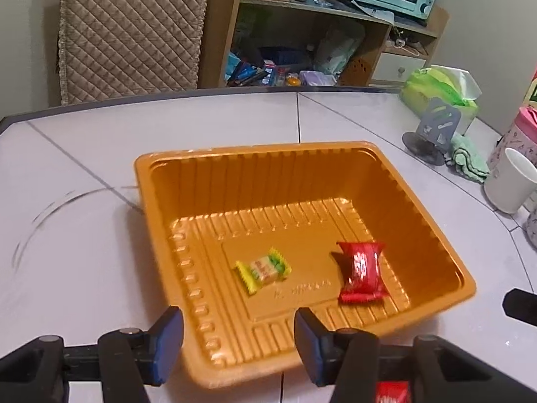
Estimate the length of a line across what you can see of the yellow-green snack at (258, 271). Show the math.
Actual size ≈ 4.6 cm
Edges: (241, 280), (283, 258)
Size in pixels = √((283 − 241)² + (280 − 258)²) = 47 px
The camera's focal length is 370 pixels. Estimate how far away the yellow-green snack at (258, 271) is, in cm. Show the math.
Distance from the camera = focal length × actual size / size in pixels = 370 × 4.6 / 47 = 36.2 cm
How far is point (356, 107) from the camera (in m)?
0.62
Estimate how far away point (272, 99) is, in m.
0.57
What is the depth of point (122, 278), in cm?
31.5
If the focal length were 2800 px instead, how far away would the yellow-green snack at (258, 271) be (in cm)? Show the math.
Distance from the camera = focal length × actual size / size in pixels = 2800 × 4.6 / 47 = 274.0 cm
